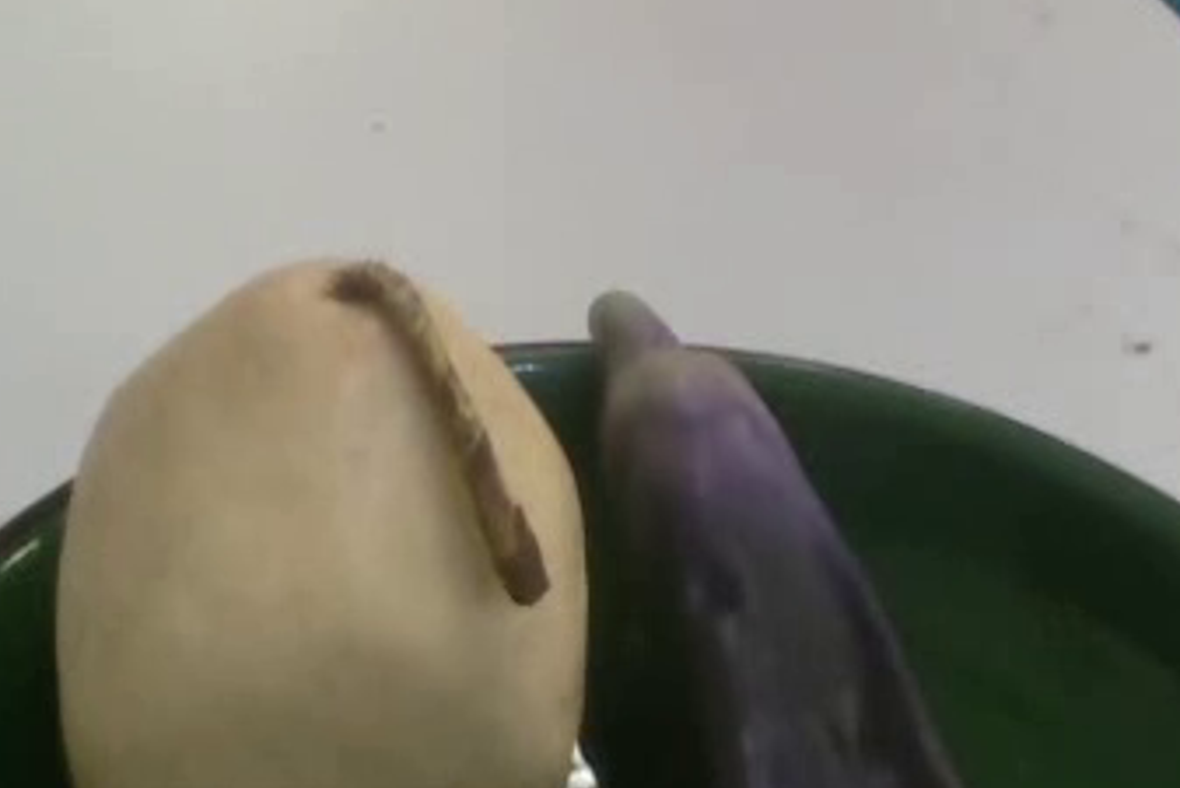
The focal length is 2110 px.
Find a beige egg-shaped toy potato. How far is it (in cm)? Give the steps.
Location: (320, 562)
Edge pixels: (57, 607), (586, 607)
Span in pixels = 586 - 57 = 529 px
Actual span: about 6.3 cm
Depth = focal length * actual span / span in pixels = 2110 * 6.3 / 529 = 25.1 cm
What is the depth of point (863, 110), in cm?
49.0
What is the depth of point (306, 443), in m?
0.243
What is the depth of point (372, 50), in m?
0.480
